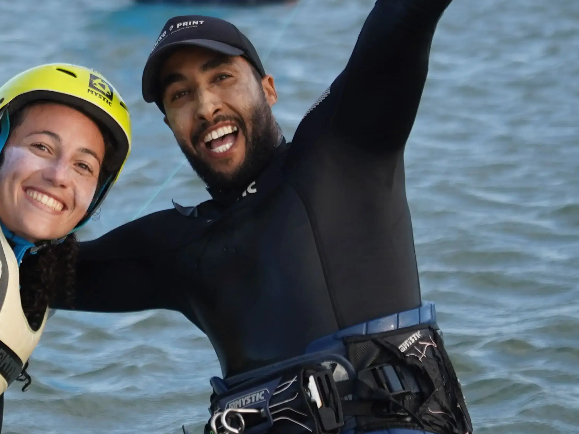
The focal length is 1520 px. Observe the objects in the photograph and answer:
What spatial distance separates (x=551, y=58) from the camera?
49.0 feet

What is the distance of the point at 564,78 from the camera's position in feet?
44.6

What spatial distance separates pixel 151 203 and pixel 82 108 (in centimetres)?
550

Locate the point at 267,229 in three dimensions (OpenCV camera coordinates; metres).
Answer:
(-0.05, 0.03, 3.25)

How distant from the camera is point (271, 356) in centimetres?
321

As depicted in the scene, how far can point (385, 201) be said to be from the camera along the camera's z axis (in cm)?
329

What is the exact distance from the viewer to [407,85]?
3139 millimetres

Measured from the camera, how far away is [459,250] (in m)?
7.90

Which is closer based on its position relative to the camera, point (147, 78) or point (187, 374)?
point (147, 78)

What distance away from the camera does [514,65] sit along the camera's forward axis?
14.6m

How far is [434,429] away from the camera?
3.13 metres

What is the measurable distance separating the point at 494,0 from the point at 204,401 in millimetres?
15559

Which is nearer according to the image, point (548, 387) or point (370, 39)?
point (370, 39)

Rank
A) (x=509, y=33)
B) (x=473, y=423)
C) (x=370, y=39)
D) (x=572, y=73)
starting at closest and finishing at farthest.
1. (x=370, y=39)
2. (x=473, y=423)
3. (x=572, y=73)
4. (x=509, y=33)

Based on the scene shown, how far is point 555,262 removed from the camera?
7675mm

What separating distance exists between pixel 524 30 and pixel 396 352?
47.7ft

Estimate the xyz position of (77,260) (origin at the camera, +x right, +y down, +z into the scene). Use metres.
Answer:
(-0.47, 0.10, 3.34)

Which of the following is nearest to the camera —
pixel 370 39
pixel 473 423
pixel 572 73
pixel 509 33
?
pixel 370 39

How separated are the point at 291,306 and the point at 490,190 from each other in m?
6.19

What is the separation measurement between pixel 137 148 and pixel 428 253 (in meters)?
3.05

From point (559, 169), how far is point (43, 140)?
6987 mm

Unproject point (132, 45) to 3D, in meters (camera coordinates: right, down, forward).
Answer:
(-1.69, -1.86, 16.38)

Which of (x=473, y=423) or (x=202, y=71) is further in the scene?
(x=473, y=423)
